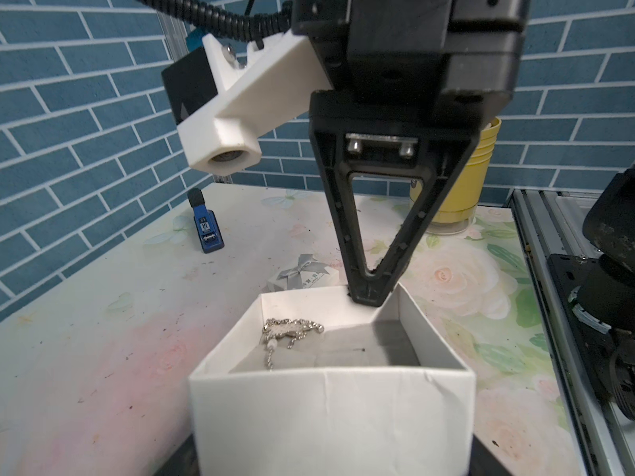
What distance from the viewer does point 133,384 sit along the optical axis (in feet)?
0.969

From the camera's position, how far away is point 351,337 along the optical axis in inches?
4.59

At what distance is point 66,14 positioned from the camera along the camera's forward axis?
1.535 ft

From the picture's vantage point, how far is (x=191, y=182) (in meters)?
0.709

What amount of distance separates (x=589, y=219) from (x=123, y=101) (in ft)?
2.455

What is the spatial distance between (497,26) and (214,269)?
437 millimetres

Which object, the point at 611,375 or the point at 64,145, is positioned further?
the point at 64,145

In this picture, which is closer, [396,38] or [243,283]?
[396,38]

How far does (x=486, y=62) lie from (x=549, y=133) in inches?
21.54

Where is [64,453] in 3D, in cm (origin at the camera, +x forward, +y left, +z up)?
(24.7, 23.5, -18.8)

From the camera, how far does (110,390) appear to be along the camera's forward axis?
0.293m

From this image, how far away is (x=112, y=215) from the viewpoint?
0.547 m

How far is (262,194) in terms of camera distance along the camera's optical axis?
0.634m

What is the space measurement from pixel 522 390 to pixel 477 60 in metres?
0.291

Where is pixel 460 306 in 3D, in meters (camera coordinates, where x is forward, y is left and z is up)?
(0.322, -0.179, -0.081)

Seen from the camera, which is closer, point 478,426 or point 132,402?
point 478,426

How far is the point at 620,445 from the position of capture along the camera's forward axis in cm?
19.9
